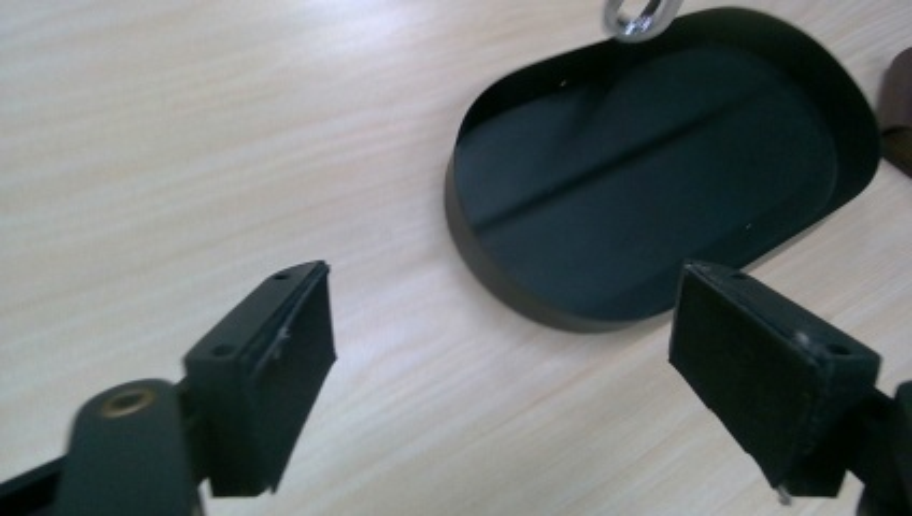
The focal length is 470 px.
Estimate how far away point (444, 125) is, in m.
0.275
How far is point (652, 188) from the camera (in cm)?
28.3
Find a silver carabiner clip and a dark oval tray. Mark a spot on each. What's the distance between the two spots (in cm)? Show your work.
Silver carabiner clip: at (631, 29), depth ≈ 25.3 cm
Dark oval tray: at (654, 153), depth ≈ 29.3 cm
Gap across the image ≈ 6.6 cm
Depth gap = 29.3 - 25.3 = 4.0 cm
Total distance = √(gap across the image² + depth gap²) = √(6.6² + 4.0²) = 7.7 cm
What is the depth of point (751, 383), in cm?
7.5
